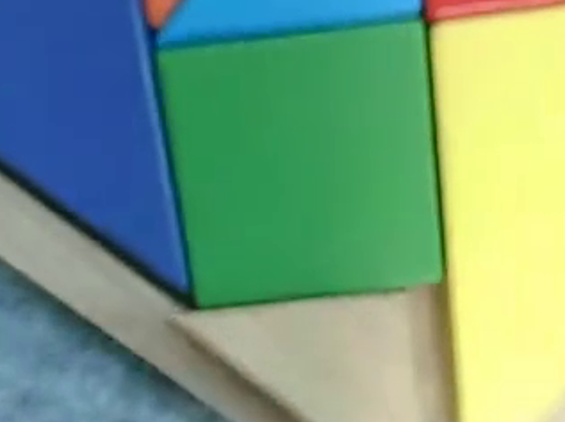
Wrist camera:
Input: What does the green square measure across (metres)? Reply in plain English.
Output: Maybe 0.035 metres.
